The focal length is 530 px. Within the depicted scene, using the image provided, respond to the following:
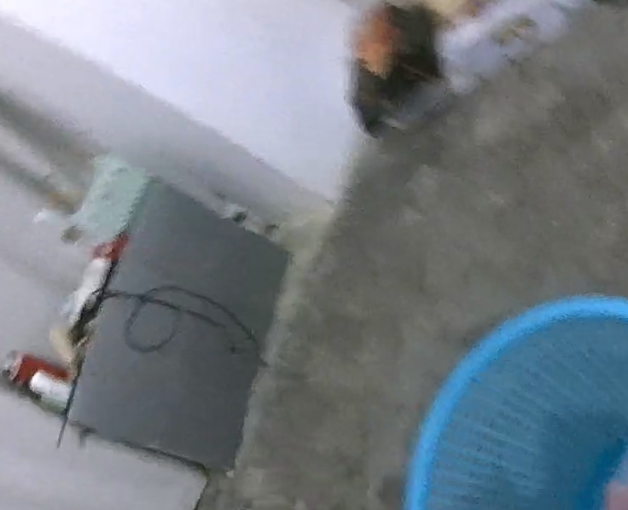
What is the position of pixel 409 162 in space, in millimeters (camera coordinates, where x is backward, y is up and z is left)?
(-1081, 195, -189)

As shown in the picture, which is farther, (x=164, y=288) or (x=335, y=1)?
(x=335, y=1)

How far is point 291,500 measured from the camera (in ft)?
2.851

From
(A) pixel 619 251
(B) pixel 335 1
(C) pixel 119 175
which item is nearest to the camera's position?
(A) pixel 619 251

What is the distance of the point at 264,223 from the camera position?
1.388 meters

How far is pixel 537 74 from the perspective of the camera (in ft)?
2.892

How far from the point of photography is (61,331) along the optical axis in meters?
1.170

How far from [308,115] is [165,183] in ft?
1.252

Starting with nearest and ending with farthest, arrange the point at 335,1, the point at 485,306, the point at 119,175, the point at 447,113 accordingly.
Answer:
the point at 485,306 < the point at 447,113 < the point at 119,175 < the point at 335,1

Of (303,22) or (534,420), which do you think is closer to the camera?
(534,420)

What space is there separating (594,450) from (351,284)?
65.4 cm

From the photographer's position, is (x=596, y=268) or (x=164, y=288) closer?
(x=596, y=268)

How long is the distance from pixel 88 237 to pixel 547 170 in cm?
97.6

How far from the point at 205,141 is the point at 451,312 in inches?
28.61

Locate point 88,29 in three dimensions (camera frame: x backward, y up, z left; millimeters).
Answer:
(-1035, 522, 534)

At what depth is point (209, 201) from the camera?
4.306 feet

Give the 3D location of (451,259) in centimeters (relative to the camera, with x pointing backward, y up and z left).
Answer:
(-80.8, -0.6, -21.4)

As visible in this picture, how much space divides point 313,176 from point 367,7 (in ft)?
1.805

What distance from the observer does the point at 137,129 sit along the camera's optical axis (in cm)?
120.1

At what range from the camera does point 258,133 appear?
122.7 cm

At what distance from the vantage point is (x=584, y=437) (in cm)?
40.4

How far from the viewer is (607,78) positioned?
725mm

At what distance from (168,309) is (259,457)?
0.375 m
